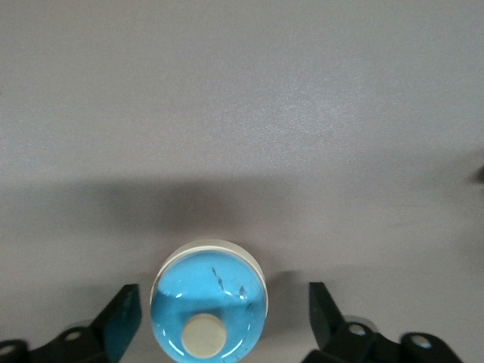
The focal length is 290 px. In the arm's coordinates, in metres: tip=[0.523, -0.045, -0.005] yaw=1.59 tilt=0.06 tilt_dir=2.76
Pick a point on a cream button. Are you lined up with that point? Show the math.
Cream button: pixel (204, 336)
Spot straight below the gripper: (224, 289)
Offset right in the picture ≈ -0.007 m
Offset up in the picture ≈ -0.003 m
Picture right, in the arm's axes = (cos(yaw), sin(yaw)) = (cos(1.59), sin(1.59)) = (-0.019, 1.000)
Picture up, in the arm's axes = (-sin(yaw), cos(yaw)) = (-1.000, -0.019)
Move = offset right × picture right + offset up × picture up = -0.007 × (-0.019, 1.000) + (-0.003) × (-1.000, -0.019) = (0.003, -0.007) m
New position = tip + move = (0.523, -0.045) + (0.003, -0.007) = (0.526, -0.052) m
Distance to move = √(0.003² + (-0.007)²) = 0.008 m
Lined up (within 0.02 m)? 0.008 < 0.02, so yes
